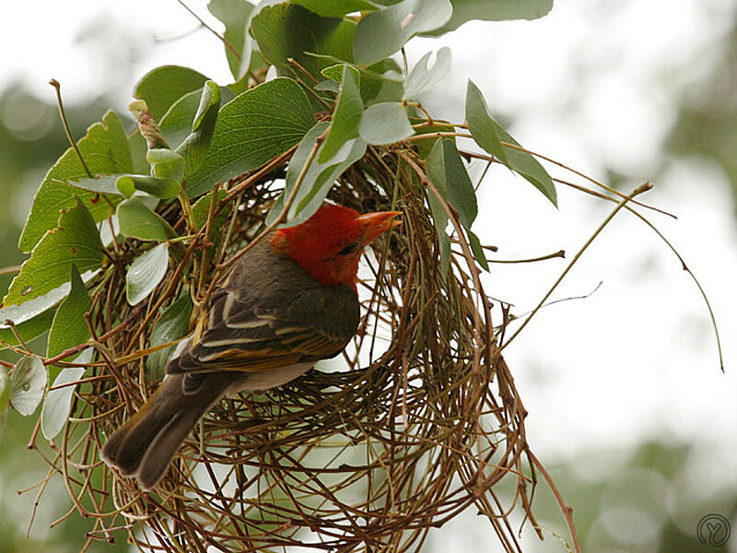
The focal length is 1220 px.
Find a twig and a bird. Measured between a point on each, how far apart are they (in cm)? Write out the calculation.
Twig: at (576, 258), depth ~ 39.6 cm
Bird: at (255, 332), depth ~ 40.7 cm
Offset in the image plane ~ 10.8 cm
Depth offset = 40.7 - 39.6 = 1.1 cm
Distance = sqrt(offset in the image plane**2 + depth offset**2) = sqrt(10.8**2 + 1.1**2) = 10.9 cm
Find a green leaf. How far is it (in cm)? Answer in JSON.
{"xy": [70, 169], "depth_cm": 42.0}
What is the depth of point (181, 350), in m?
0.40
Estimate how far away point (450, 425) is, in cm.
40.7
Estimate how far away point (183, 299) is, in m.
0.40
